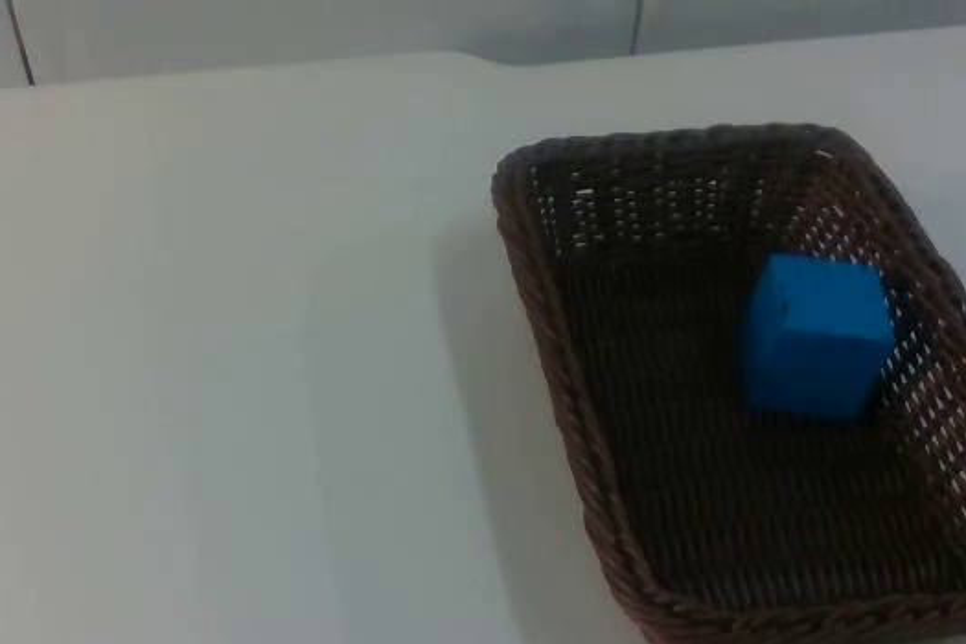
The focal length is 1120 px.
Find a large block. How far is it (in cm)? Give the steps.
Location: (814, 335)
Opposite edges: (806, 417), (830, 260)
Apparent size = √((830 − 806)² + (417 − 260)²) = 159 px
True size ≈ 7.1 cm
Distance from the camera = focal length × true size ÷ apparent size = 1120 × 7.1 ÷ 159 = 50.0 cm
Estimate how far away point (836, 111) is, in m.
0.716
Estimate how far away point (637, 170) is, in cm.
57.1
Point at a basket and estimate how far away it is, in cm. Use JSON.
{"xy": [556, 394], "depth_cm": 45.6}
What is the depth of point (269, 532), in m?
0.490
